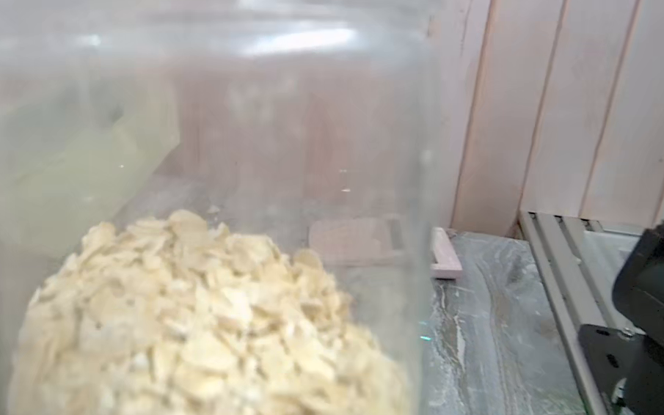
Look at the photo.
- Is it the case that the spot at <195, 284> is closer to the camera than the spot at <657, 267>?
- yep
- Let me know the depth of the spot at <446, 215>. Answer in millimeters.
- Somewhere near 764 mm.
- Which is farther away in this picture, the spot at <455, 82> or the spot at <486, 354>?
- The spot at <455, 82>, I'd say.
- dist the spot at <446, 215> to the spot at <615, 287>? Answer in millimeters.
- Looks like 342 mm.
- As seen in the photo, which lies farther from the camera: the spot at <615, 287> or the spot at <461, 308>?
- That would be the spot at <461, 308>.
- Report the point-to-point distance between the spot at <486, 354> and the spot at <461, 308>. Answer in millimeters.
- approx 60 mm
